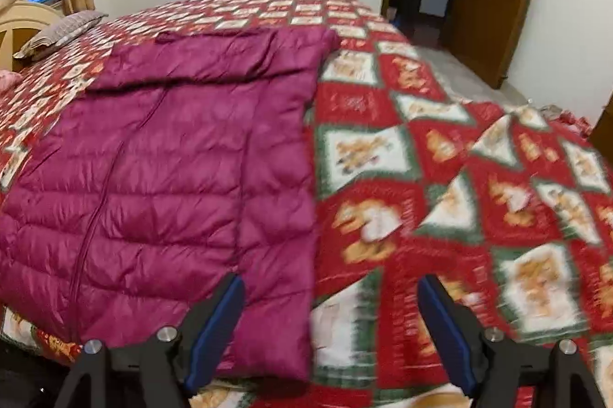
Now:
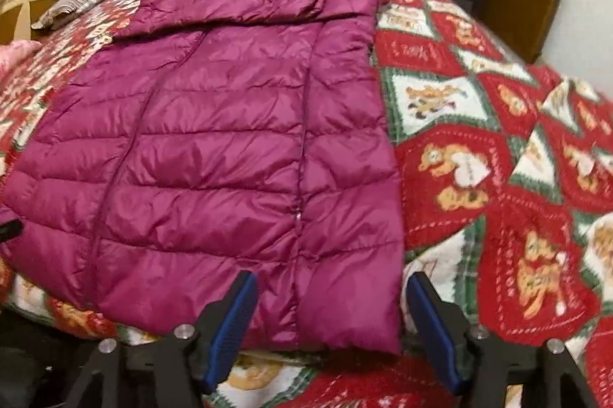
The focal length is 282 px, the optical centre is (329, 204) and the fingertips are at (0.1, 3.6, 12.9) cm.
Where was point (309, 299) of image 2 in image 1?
[241, 337]
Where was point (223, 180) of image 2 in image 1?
[176, 237]
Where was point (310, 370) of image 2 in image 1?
[251, 395]
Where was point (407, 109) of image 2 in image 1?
[336, 165]
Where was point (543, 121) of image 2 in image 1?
[471, 163]
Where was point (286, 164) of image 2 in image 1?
[226, 223]
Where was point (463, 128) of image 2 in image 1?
[379, 183]
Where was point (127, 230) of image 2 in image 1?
[101, 277]
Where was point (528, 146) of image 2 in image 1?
[447, 192]
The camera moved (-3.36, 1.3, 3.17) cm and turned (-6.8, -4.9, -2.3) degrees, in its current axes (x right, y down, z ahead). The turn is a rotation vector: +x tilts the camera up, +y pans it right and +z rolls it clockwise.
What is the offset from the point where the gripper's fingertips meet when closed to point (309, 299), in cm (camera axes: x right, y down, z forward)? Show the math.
Match in image 1: (241, 337)
Lens distortion: too large to triangulate
Depth by eye ~ 13.5 cm
Right of the camera ~ -1.0 cm
Down from the camera ~ 4.8 cm
Offset = (right, down, depth) - fingertips = (-1.0, 4.8, 13.5) - (0.1, 3.6, 12.9) = (-1.1, 1.2, 0.6) cm
Between the fingers? maybe
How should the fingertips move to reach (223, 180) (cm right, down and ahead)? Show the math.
Match in image 1: (176, 237)
Lens distortion: too large to triangulate
Depth by eye ~ 17.3 cm
Right of the camera ~ -6.8 cm
Down from the camera ~ -1.5 cm
Offset = (right, down, depth) - fingertips = (-6.8, -1.5, 17.3) - (0.1, 3.6, 12.9) = (-6.9, -5.1, 4.4) cm
Between the fingers? no
